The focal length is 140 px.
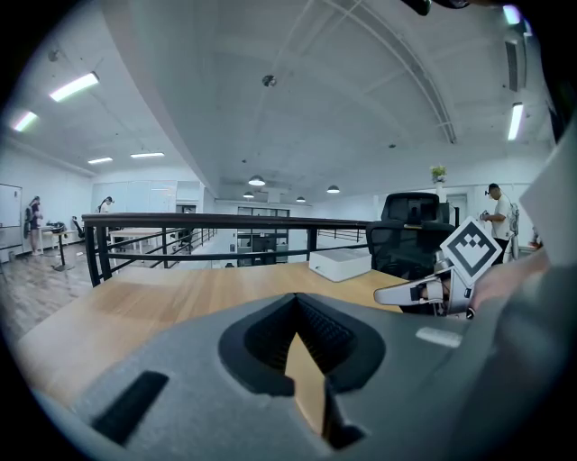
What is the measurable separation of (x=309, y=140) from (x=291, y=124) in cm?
86.9

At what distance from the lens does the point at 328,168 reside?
546.0 centimetres

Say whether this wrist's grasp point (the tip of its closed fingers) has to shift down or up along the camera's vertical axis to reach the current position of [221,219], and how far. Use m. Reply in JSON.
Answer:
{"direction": "up", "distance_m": 0.099}

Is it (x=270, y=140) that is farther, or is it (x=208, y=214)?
(x=270, y=140)

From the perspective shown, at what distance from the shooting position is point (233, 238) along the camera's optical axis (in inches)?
282.65

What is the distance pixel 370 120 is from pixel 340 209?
4062mm

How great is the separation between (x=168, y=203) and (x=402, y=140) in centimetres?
779.5

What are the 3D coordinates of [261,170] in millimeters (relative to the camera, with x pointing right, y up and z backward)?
(-1351, 2452, -5515)

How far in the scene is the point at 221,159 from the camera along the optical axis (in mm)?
4299

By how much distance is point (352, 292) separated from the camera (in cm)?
43.1

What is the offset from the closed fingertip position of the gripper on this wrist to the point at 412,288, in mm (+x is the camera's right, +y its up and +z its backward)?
(154, -30, -31)

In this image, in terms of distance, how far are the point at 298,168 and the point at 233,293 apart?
578.3cm

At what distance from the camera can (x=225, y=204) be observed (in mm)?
6352

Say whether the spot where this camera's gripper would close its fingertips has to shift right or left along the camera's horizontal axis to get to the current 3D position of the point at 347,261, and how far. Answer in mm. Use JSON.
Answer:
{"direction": "right", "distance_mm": 217}

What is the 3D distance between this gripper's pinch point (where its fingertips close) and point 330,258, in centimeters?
47.3

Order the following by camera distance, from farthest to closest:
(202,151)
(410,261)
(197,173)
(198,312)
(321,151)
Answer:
(321,151), (197,173), (202,151), (410,261), (198,312)

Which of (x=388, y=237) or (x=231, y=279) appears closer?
(x=231, y=279)

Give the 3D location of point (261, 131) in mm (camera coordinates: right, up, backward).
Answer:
(-853, 2624, -3188)

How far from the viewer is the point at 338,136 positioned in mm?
3403

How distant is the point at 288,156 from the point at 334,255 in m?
4.763

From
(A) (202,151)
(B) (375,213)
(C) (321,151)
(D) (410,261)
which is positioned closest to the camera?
(D) (410,261)

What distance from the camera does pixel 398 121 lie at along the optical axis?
236.0cm

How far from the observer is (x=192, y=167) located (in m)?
2.558

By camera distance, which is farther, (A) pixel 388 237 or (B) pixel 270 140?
(B) pixel 270 140

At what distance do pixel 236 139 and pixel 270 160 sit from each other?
64.27 inches

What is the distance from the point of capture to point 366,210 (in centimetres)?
533.2

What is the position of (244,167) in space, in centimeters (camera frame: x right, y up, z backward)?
(-200.8, 247.2, -518.8)
